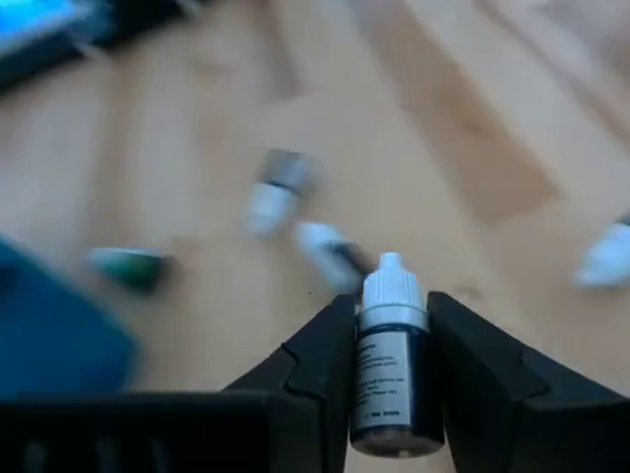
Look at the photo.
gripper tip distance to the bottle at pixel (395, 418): 0.036 m.
